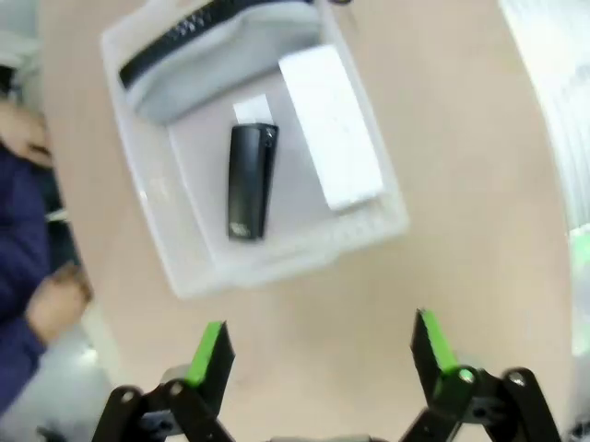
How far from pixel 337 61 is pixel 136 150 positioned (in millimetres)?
196

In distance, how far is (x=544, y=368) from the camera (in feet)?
1.047

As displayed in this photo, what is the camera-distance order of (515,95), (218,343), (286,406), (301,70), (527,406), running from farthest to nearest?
(286,406) > (515,95) > (301,70) > (218,343) > (527,406)

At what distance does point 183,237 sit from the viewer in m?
0.320

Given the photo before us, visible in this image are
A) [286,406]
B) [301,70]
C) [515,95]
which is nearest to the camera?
[301,70]

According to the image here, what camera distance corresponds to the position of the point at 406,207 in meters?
0.323

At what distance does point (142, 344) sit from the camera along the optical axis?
0.396 meters

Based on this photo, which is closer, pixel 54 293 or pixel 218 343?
pixel 218 343

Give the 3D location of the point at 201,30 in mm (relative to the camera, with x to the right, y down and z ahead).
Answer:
(-74, -155, 228)

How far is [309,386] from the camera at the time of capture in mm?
366

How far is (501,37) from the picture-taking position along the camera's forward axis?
27.5 centimetres

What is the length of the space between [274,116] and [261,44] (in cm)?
8.2

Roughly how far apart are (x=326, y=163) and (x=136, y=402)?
0.703 feet

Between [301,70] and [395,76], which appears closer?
[301,70]

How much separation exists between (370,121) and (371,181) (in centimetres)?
4.8

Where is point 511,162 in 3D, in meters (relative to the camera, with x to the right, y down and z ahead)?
(0.228, -0.067, 0.297)

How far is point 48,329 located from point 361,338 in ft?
1.467

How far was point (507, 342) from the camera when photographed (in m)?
0.324

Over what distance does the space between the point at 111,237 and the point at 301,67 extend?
30.6cm

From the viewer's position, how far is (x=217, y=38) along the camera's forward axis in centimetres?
23.2

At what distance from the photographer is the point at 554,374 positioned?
12.48 inches

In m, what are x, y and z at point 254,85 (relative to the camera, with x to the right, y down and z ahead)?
(-0.041, -0.145, 0.322)

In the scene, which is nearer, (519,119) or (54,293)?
(519,119)
